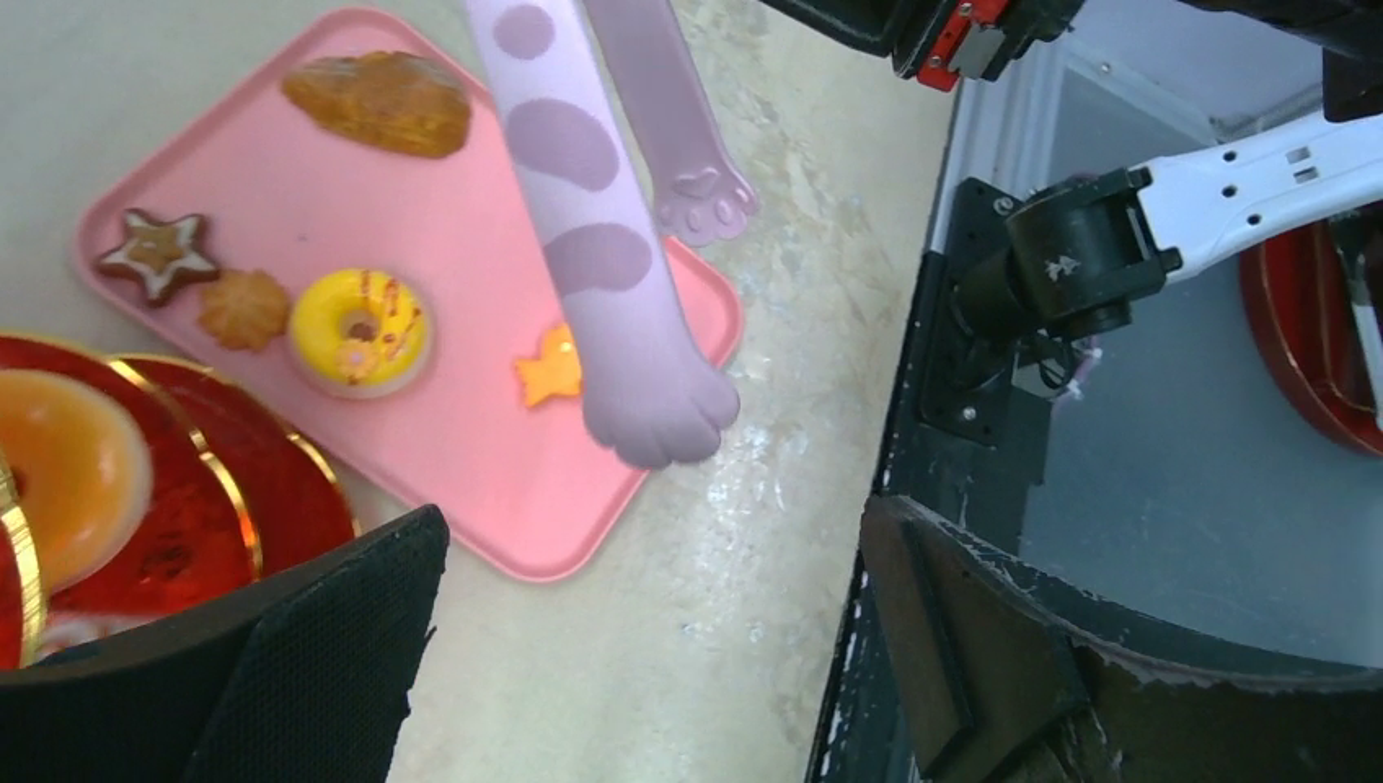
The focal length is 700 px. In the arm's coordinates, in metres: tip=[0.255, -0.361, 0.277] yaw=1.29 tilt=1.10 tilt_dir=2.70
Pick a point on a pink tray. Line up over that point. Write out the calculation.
Pink tray: pixel (318, 204)
Where the gripper would land: (543, 551)
Error right in the image ≈ -0.135 m
Error up in the image ≈ 0.187 m
Image right, in the arm's axes = (cos(yaw), sin(yaw)) = (cos(1.29), sin(1.29)) = (0.277, 0.961)
Image up, in the arm's axes = (-sin(yaw), cos(yaw)) = (-0.961, 0.277)
Move = error right * image right + error up * image up = -0.135 * (0.277, 0.961) + 0.187 * (-0.961, 0.277) = (-0.217, -0.078) m
New position = tip + move = (0.255, -0.361) + (-0.217, -0.078) = (0.038, -0.439) m
Length of the move = sqrt((-0.217)^2 + (-0.078)^2) = 0.231 m
Lined up before moving (within 0.02 m)? 0.231 >= 0.02, so no
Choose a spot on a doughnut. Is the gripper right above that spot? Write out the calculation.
Doughnut: pixel (357, 322)
Where the gripper would land: (543, 551)
Error right in the image ≈ -0.104 m
Error up in the image ≈ 0.114 m
Image right, in the arm's axes = (cos(yaw), sin(yaw)) = (cos(1.29), sin(1.29)) = (0.277, 0.961)
Image up, in the arm's axes = (-sin(yaw), cos(yaw)) = (-0.961, 0.277)
Move = error right * image right + error up * image up = -0.104 * (0.277, 0.961) + 0.114 * (-0.961, 0.277) = (-0.138, -0.068) m
New position = tip + move = (0.255, -0.361) + (-0.138, -0.068) = (0.117, -0.429) m
Length of the move = sqrt((-0.138)^2 + (-0.068)^2) = 0.154 m
Lined up (within 0.02 m)? 0.154 >= 0.02, so no
